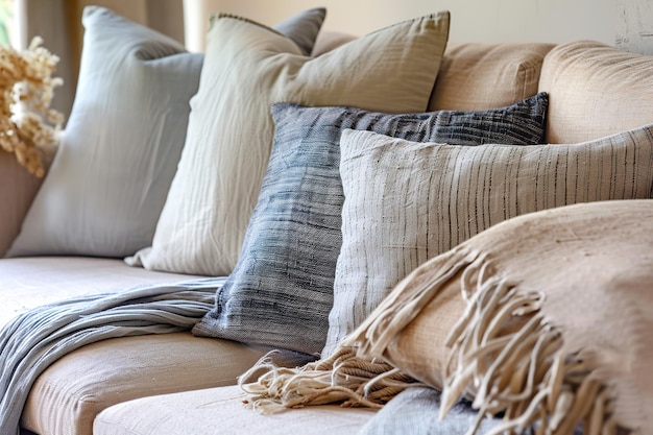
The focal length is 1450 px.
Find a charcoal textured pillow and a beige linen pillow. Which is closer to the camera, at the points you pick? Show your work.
Charcoal textured pillow: pixel (313, 216), depth ≈ 196.8 cm
Beige linen pillow: pixel (249, 124), depth ≈ 231.6 cm
Depths: 196.8 < 231.6
Answer: charcoal textured pillow
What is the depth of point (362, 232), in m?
1.805
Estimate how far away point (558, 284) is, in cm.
148.3
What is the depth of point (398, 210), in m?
1.774
